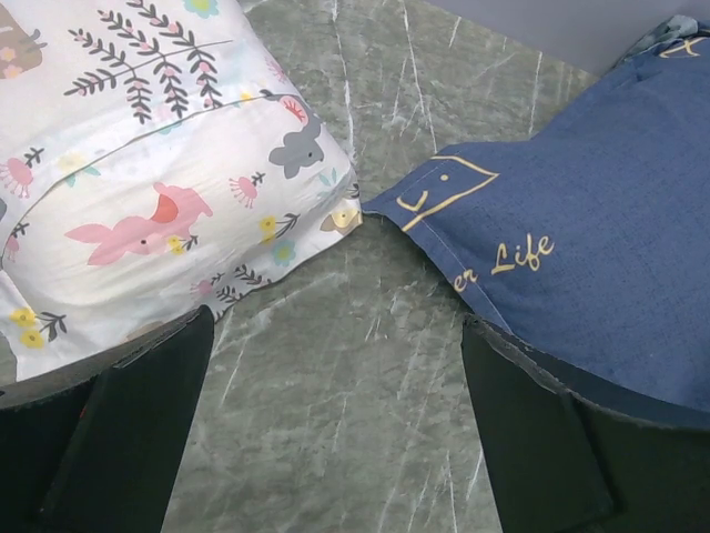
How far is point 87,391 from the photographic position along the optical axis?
81 mm

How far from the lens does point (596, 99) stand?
491 mm

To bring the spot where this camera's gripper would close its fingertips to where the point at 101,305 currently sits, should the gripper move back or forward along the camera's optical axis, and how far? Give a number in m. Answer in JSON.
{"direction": "forward", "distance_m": 0.117}

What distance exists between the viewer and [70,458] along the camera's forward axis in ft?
0.251

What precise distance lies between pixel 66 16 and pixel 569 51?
25.85 inches

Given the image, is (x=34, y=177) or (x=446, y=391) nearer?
(x=34, y=177)

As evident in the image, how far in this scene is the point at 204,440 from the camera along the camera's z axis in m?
0.336

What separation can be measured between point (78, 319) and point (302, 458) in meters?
0.204

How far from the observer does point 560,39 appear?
0.629 metres

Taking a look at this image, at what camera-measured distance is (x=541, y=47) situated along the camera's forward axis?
0.643m

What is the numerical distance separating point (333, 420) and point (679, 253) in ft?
1.052

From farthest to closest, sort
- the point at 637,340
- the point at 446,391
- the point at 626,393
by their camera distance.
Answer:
the point at 446,391
the point at 637,340
the point at 626,393

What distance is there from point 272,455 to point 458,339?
21.9 cm

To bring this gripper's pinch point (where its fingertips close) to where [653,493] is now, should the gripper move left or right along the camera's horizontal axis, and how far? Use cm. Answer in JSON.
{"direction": "right", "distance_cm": 4.5}

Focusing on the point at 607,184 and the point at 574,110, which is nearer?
the point at 607,184

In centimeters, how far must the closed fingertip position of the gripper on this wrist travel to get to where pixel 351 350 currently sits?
26.1

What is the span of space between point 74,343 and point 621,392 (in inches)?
11.67

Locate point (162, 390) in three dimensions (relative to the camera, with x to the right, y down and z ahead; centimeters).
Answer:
(-4.9, 3.1, 11.1)

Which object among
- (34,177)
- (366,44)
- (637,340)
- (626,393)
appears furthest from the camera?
(366,44)

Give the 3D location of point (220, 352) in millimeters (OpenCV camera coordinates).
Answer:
(-110, 68, 357)

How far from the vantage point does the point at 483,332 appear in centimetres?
12.7

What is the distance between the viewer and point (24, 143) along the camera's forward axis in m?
0.250

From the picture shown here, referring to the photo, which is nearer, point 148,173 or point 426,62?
point 148,173

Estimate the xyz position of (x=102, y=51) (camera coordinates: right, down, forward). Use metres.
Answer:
(-0.162, -0.141, 0.277)

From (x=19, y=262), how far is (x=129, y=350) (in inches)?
8.15

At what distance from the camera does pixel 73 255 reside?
0.837 feet

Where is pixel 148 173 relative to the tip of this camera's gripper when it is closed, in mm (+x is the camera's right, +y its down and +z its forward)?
(-124, -78, 123)
